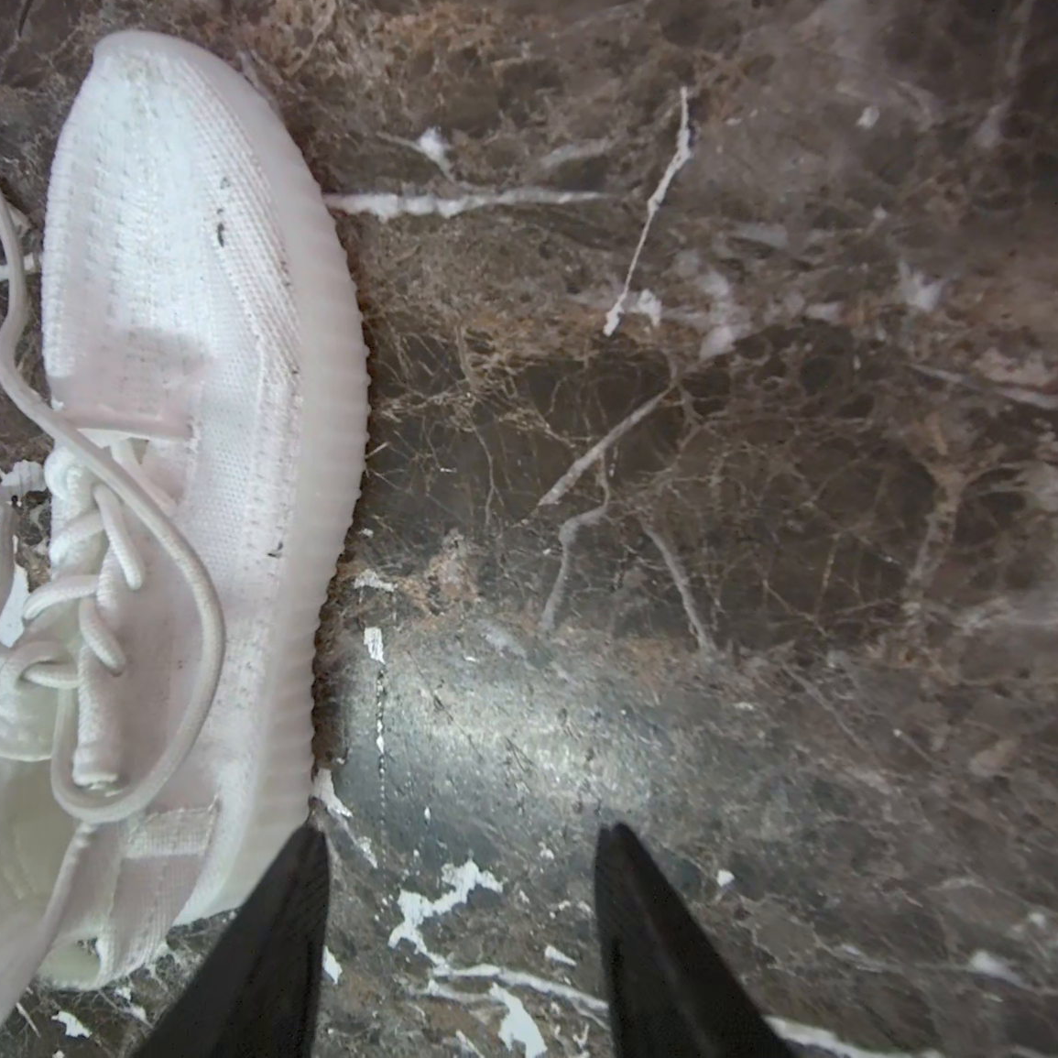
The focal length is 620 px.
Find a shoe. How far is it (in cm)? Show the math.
Pixel: (129, 785)
Edge pixels: (103, 983), (134, 32)
Apparent size = sqrt((134 - 103)**2 + (983 - 32)**2) = 952 px
Actual size ~ 22.4 cm
Depth = focal length * actual size / apparent size = 620 * 22.4 / 952 = 14.6 cm
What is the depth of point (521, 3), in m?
0.155
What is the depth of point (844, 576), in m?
0.157
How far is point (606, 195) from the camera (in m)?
0.157
